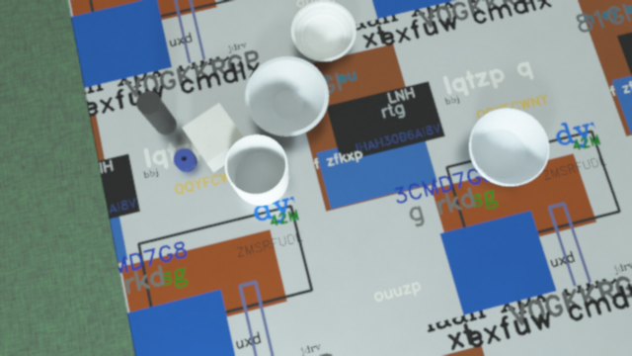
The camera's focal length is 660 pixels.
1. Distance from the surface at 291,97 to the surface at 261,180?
About 11.0 centimetres
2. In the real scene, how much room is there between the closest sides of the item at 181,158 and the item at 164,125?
About 2.9 centimetres
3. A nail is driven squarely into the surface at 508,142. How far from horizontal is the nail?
About 90 deg
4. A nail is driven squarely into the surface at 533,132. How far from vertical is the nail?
About 71 deg
